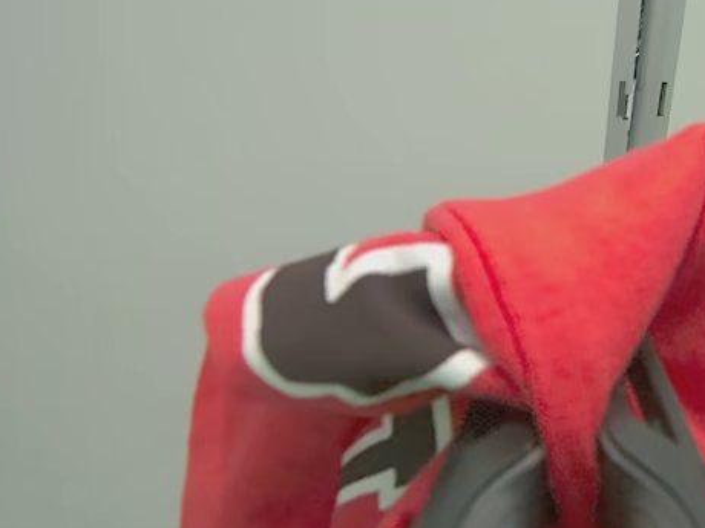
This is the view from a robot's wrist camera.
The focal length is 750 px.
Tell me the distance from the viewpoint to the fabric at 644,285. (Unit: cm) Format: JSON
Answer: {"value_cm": 8.4}
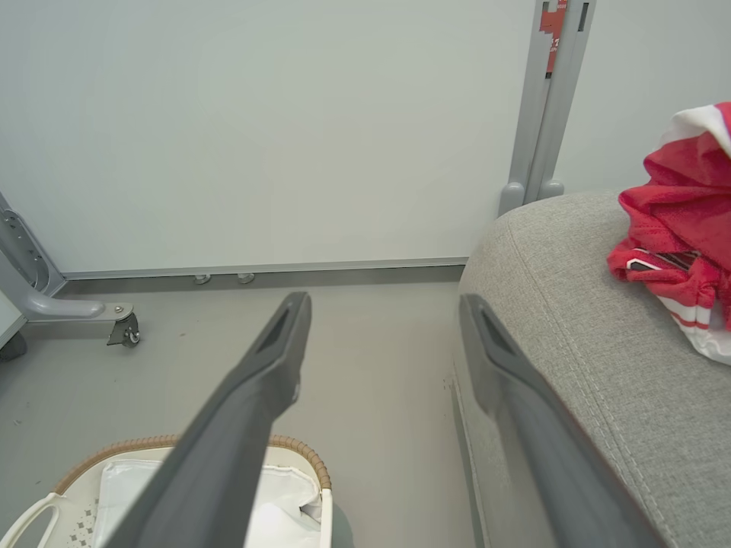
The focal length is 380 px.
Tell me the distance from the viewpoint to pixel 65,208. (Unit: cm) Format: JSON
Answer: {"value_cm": 70.2}
